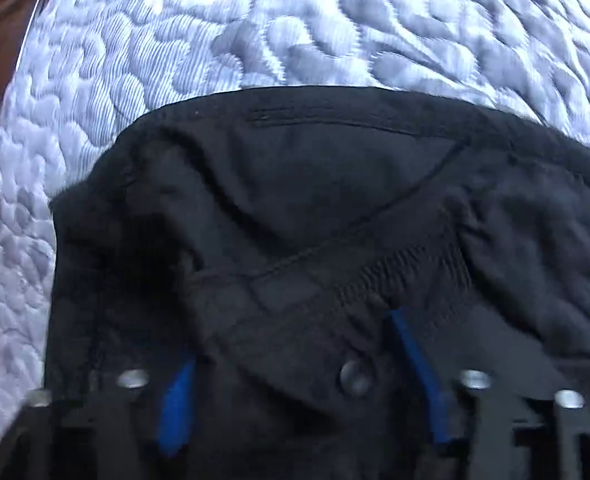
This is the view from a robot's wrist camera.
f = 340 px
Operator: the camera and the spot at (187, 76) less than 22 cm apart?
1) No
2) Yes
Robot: 2)
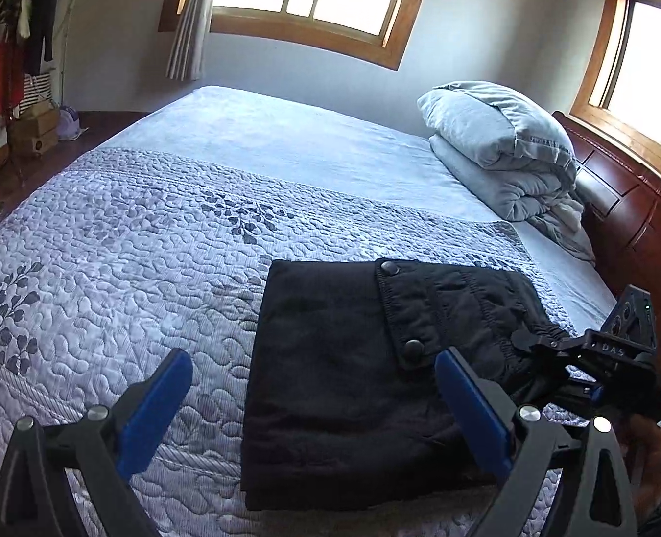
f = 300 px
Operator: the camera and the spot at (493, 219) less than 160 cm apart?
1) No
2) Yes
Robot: 2)
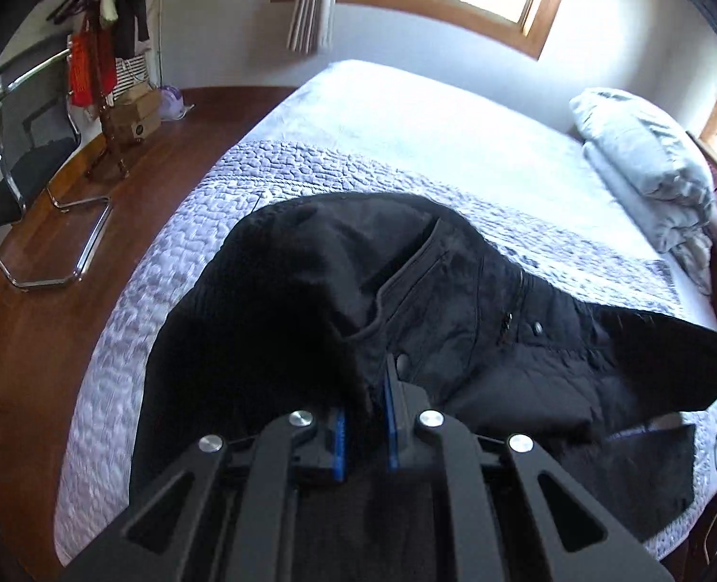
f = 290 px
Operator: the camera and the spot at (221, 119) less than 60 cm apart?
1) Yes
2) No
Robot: 2)
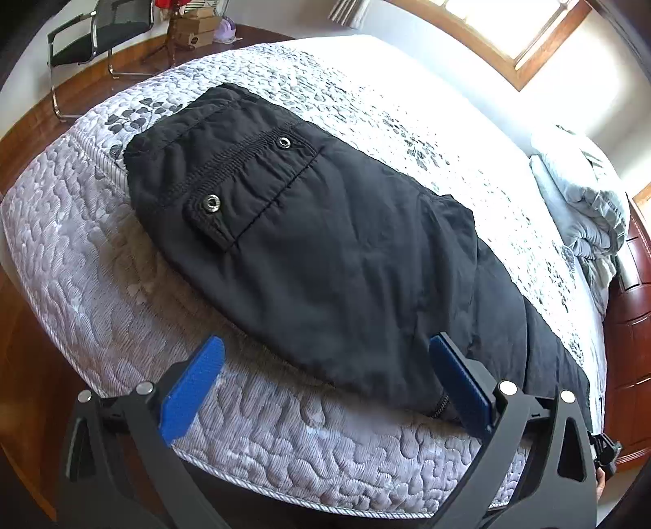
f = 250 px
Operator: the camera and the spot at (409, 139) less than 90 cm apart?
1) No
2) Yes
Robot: 2)
